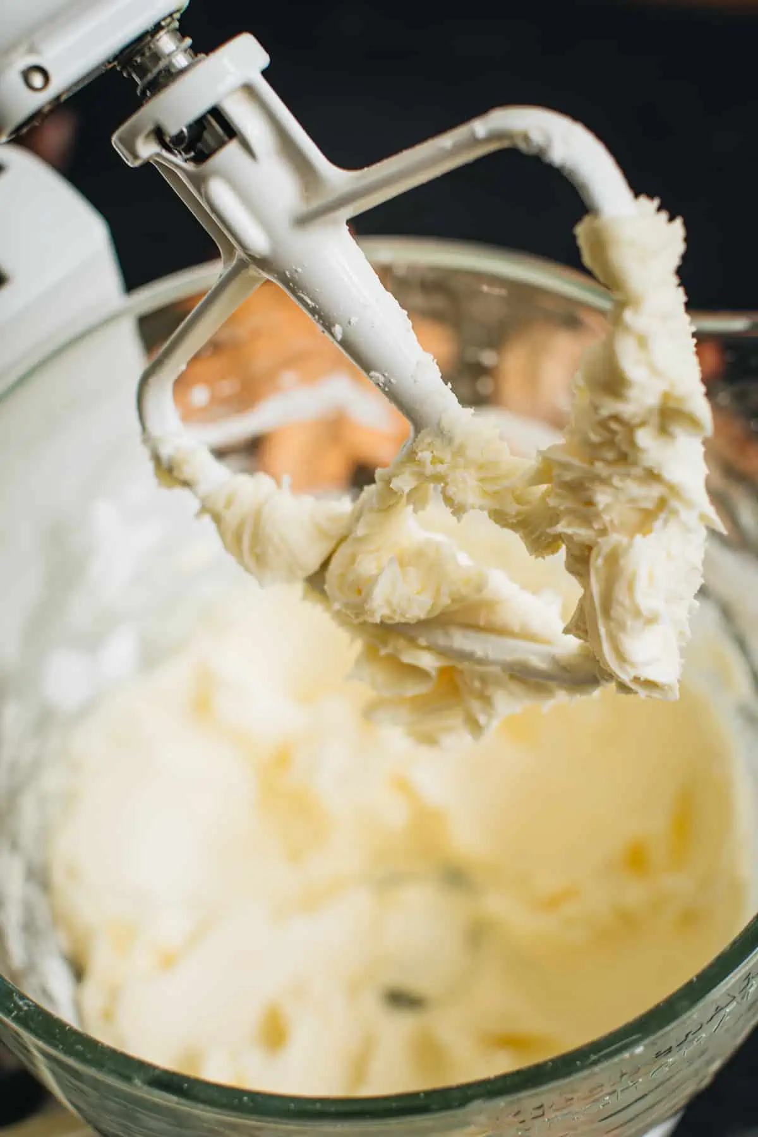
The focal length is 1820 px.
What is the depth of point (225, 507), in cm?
51.9
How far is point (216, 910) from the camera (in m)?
0.636
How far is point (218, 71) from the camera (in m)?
0.420
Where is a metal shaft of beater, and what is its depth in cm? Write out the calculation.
Location: (158, 58)
Opposite edges: (133, 79), (186, 35)
Span in the image = √((186 − 133)² + (79 − 35)²) = 69 px
Actual span ≈ 1.6 cm
Depth = focal length × actual span / span in the image = 1820 × 1.6 / 69 = 42.2 cm
